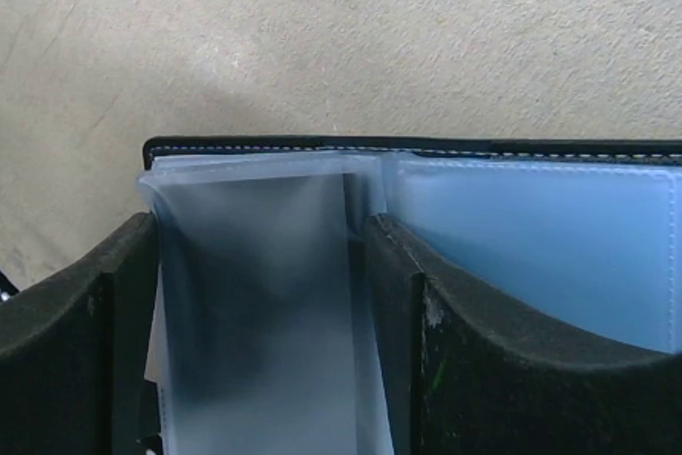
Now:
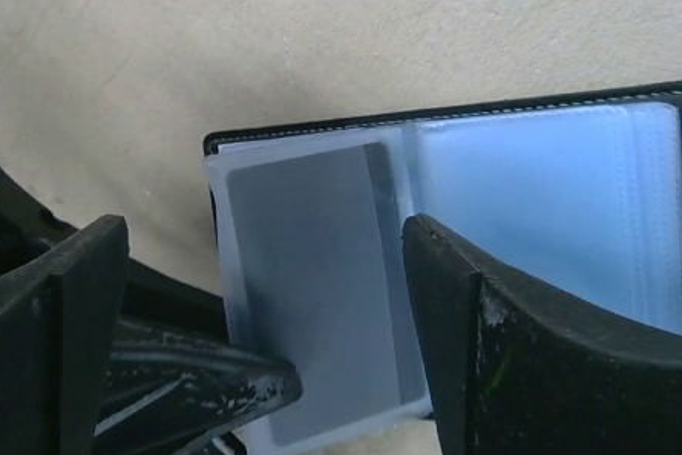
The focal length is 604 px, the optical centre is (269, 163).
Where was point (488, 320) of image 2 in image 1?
on the gripper
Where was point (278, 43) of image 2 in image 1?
[314, 75]
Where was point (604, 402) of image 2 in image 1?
on the gripper
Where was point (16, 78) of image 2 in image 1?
out of view
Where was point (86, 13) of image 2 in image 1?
[62, 38]
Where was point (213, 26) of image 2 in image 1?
[224, 53]
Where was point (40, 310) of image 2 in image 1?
on the gripper
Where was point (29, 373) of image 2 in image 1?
on the gripper
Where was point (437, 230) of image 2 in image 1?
on the gripper
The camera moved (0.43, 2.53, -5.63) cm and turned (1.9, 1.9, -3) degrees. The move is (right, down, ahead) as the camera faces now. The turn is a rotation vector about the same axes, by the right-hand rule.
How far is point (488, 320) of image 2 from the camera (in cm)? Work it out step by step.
Same point in image 1: it moves with the camera, so can't triangulate
Depth: about 9.4 cm
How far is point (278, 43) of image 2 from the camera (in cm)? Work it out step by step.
Same point in image 1: (314, 75)
Lens distortion: small
Corrected for the turn = (314, 75) rotated by (-1.9, -1.9, 3) degrees = (298, 97)
Parallax in y = 97 - 43 = 54 px
Pixels from centre = 97 - 163 = -66 px
Depth = (focal length * move down - pixels from centre * move ahead) / parallax = (604 * 2.53 - (-66) * (-5.63)) / 54 = (1528.12 - 371.58) / 54 = 1156.54 / 54 = 21.4 cm
